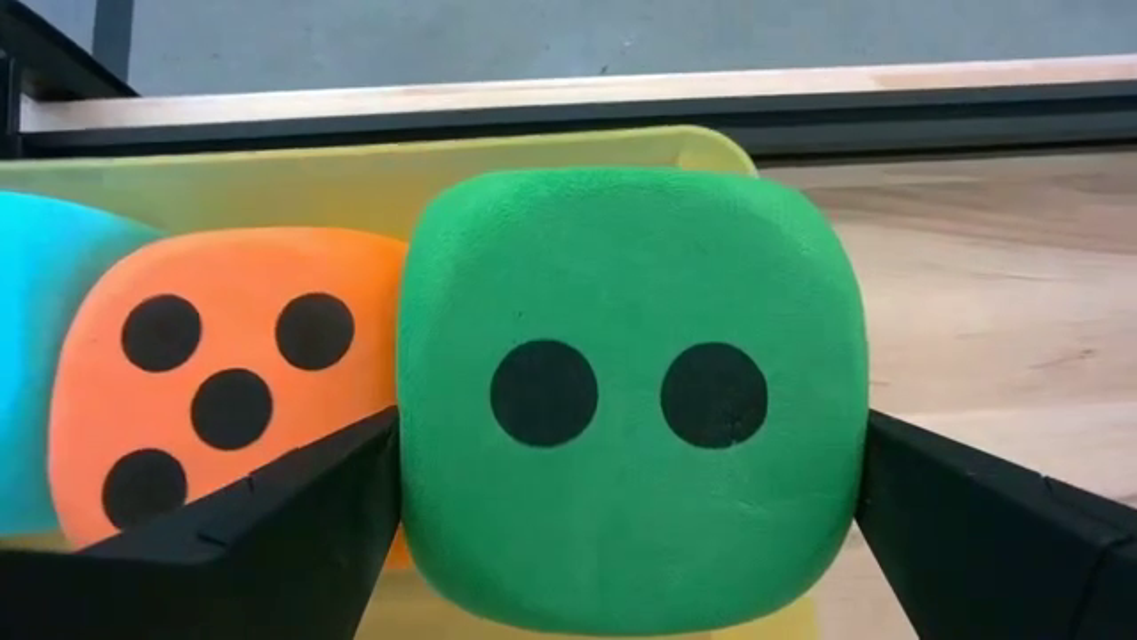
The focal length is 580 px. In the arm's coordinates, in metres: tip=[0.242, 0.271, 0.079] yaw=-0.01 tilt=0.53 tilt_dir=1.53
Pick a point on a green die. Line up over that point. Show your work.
Green die: at (633, 400)
Where the gripper would land: (626, 425)
Error right in the image ≈ -0.001 m
Error up in the image ≈ 0.004 m
Image right, in the arm's axes = (cos(yaw), sin(yaw)) = (cos(-0.01), sin(-0.01)) = (1.000, -0.010)
Image up, in the arm's axes = (-sin(yaw), cos(yaw)) = (0.010, 1.000)
Move = error right × image right + error up × image up = -0.001 × (1.000, -0.010) + 0.004 × (0.010, 1.000) = (-0.001, 0.004) m
Goal = tip + move = (0.242, 0.271) + (-0.001, 0.004) = (0.241, 0.275) m
Length of the move = √((-0.001)² + 0.004²) = 0.004 m
Lined up to begin with (within 0.02 m)? 0.004 < 0.02, so yes
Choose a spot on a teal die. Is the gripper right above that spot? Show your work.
Teal die: at (43, 338)
Where the gripper would land: (626, 425)
Error right in the image ≈ -0.122 m
Error up in the image ≈ 0.018 m
Image right, in the arm's axes = (cos(yaw), sin(yaw)) = (cos(-0.01), sin(-0.01)) = (1.000, -0.010)
Image up, in the arm's axes = (-sin(yaw), cos(yaw)) = (0.010, 1.000)
Move = error right × image right + error up × image up = -0.122 × (1.000, -0.010) + 0.018 × (0.010, 1.000) = (-0.122, 0.019) m
Goal = tip + move = (0.242, 0.271) + (-0.122, 0.019) = (0.120, 0.290) m
Length of the move = √((-0.122)² + 0.019²) = 0.123 m
Lined up (within 0.02 m)? 0.123 ≥ 0.02, so no
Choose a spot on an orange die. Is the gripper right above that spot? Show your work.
Orange die: at (224, 400)
Where the gripper would land: (626, 425)
Error right in the image ≈ -0.080 m
Error up in the image ≈ 0.004 m
Image right, in the arm's axes = (cos(yaw), sin(yaw)) = (cos(-0.01), sin(-0.01)) = (1.000, -0.010)
Image up, in the arm's axes = (-sin(yaw), cos(yaw)) = (0.010, 1.000)
Move = error right × image right + error up × image up = -0.080 × (1.000, -0.010) + 0.004 × (0.010, 1.000) = (-0.080, 0.005) m
Goal = tip + move = (0.242, 0.271) + (-0.080, 0.005) = (0.162, 0.276) m
Length of the move = √((-0.080)² + 0.005²) = 0.080 m
Lined up (within 0.02 m)? 0.080 ≥ 0.02, so no
